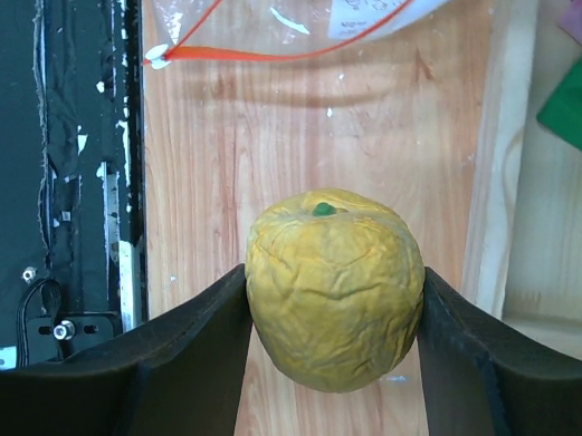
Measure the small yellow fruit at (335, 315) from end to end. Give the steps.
Physical span: about 6.2 cm
Edge pixels: (335, 189), (335, 391)
Apparent span = 391 - 189 = 202 px
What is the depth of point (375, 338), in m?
0.116
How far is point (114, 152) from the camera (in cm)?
31.9
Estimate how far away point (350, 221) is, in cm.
12.2
